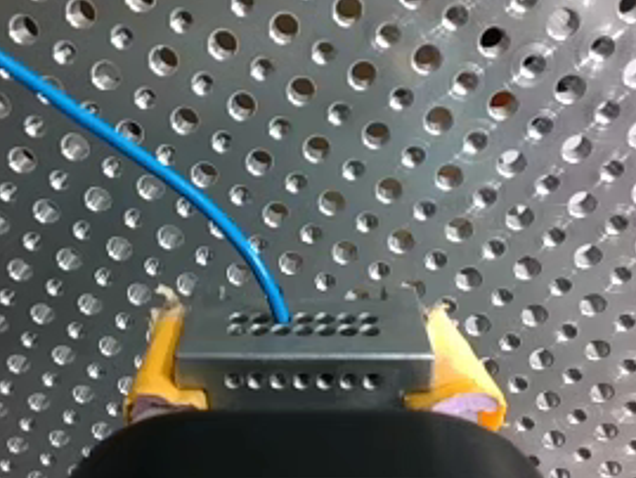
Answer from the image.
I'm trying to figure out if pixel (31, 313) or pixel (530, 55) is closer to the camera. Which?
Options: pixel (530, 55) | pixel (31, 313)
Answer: pixel (530, 55)
